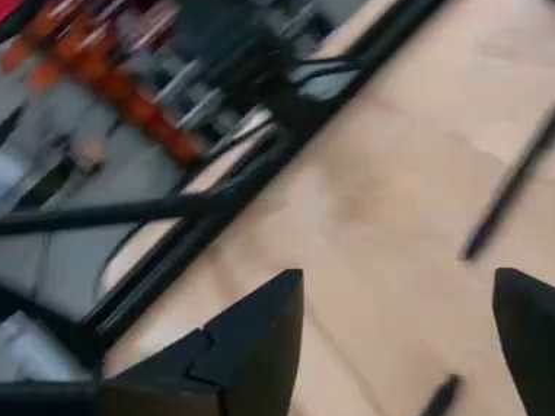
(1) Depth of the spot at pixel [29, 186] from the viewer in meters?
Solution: around 4.695 metres
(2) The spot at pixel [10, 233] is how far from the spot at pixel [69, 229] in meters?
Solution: around 0.049 metres
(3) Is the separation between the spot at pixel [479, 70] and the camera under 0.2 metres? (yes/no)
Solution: no
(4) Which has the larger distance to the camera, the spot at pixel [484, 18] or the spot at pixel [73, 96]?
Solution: the spot at pixel [73, 96]
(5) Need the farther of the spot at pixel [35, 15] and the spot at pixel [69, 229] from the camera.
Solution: the spot at pixel [35, 15]
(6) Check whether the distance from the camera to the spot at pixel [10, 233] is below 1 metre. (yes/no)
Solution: yes
